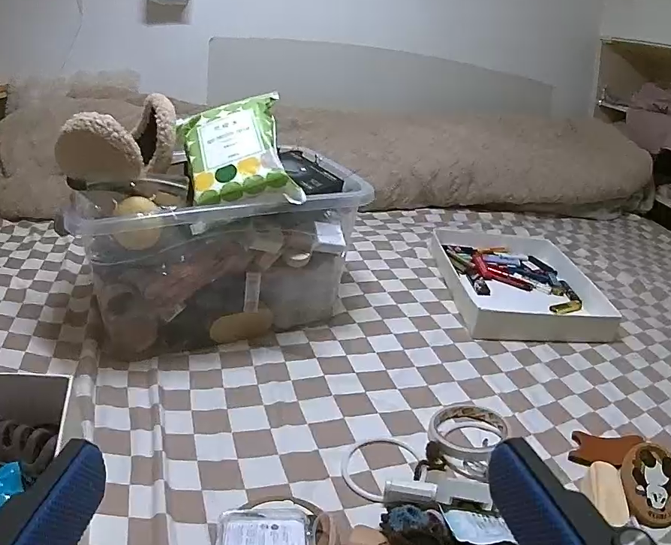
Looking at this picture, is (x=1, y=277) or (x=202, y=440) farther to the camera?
(x=1, y=277)

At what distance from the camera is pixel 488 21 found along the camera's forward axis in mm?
1305

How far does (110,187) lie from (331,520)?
16.24 inches

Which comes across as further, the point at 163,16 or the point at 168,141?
the point at 163,16

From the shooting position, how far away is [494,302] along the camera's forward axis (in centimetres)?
74.1

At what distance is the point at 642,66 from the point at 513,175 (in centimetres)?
104.1

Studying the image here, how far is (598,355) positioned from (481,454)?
34.8 cm

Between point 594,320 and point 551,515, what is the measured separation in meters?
0.668

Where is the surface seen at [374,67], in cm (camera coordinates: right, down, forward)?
(12.7, -61.6, 128.9)

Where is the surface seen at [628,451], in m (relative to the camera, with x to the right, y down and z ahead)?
(0.332, 0.187, 0.410)

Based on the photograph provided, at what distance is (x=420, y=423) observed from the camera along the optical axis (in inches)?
18.73

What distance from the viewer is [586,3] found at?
4.397 feet

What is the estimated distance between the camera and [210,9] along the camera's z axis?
1101 millimetres

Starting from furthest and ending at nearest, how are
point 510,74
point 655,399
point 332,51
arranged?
point 510,74 > point 332,51 > point 655,399

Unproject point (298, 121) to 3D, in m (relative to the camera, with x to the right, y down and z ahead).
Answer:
(-0.090, -0.389, 1.147)

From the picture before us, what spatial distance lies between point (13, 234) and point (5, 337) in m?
0.390

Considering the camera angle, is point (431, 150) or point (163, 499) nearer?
point (163, 499)

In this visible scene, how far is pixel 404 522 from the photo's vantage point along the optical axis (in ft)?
1.058

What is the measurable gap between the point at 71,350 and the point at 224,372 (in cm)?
20.6

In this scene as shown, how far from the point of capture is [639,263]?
974 mm

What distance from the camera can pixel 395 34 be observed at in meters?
1.263

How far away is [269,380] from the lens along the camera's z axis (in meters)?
0.527

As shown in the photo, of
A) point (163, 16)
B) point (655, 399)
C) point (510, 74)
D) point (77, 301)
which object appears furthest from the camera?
point (510, 74)
